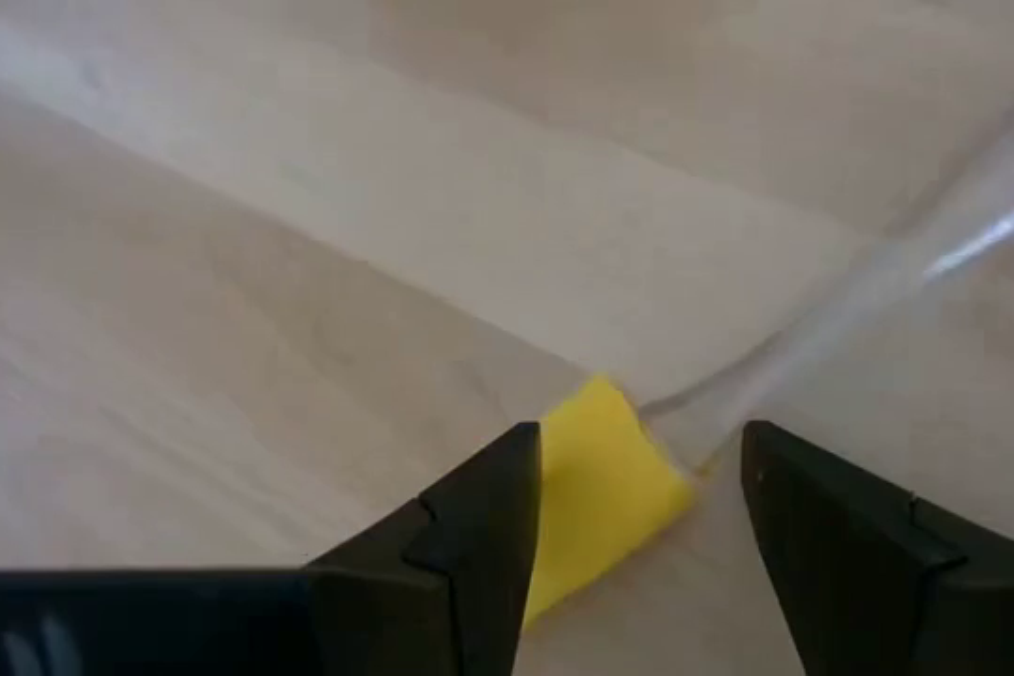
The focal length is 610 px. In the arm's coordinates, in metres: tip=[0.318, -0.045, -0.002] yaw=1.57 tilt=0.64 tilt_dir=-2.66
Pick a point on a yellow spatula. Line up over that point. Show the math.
Yellow spatula: pixel (607, 492)
Spot straight below the gripper: (645, 444)
Error right in the image ≈ -0.008 m
Error up in the image ≈ -0.009 m
Image right, in the arm's axes = (cos(yaw), sin(yaw)) = (cos(1.57), sin(1.57)) = (0.001, 1.000)
Image up, in the arm's axes = (-sin(yaw), cos(yaw)) = (-1.000, 0.001)
Move = error right × image right + error up × image up = -0.008 × (0.001, 1.000) + (-0.009) × (-1.000, 0.001) = (0.009, -0.008) m
Goal = tip + move = (0.318, -0.045) + (0.009, -0.008) = (0.327, -0.053) m
Length of the move = √(0.009² + (-0.008)²) = 0.012 m
Already lined up (within 0.02 m)? 0.012 < 0.02, so yes
